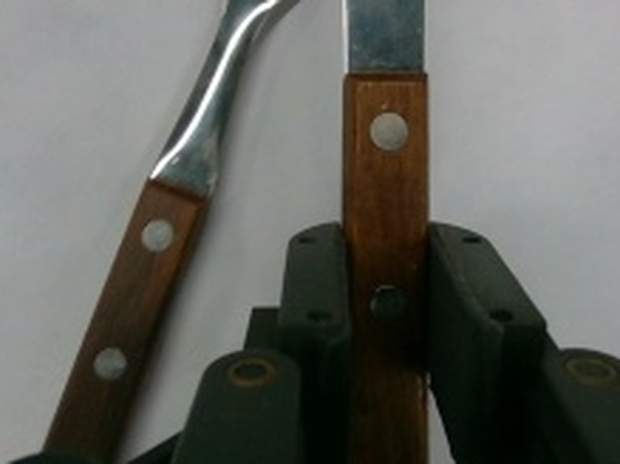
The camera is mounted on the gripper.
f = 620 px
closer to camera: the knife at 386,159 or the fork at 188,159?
The knife is nearer.
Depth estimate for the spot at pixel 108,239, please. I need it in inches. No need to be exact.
5 in or so.
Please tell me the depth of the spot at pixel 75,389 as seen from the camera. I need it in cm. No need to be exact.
The camera is 12 cm from the spot at pixel 75,389.
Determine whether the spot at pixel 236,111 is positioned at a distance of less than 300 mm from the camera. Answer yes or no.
Yes
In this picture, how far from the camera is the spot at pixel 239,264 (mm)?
Close to 131 mm.
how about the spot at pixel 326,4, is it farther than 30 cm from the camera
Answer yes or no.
No
